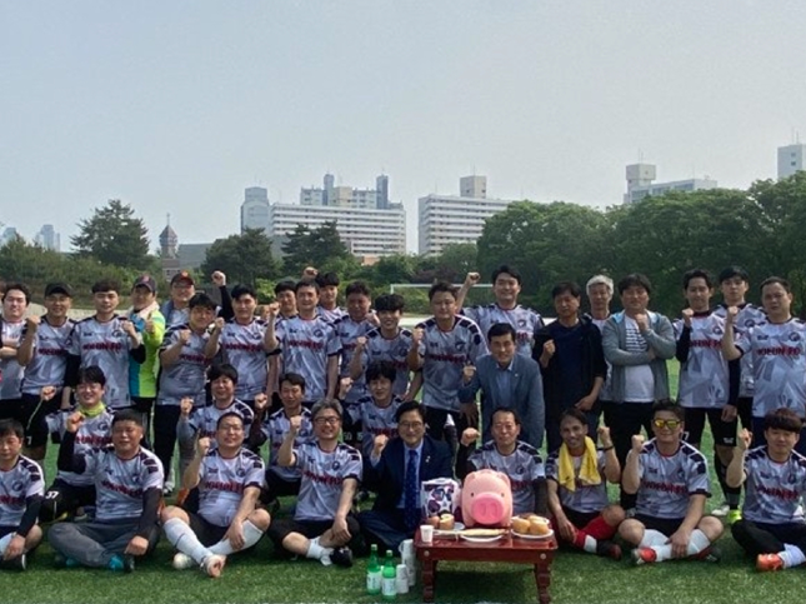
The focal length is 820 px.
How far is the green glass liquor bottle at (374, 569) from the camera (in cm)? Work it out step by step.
Edge pixels: (374, 543), (373, 594)
Real size ≈ 31.2 cm
Size in the image = √((374 − 373)² + (594 − 543)²) = 51 px
Depth = focal length × real size / size in the image = 820 × 31.2 / 51 = 501.6 cm
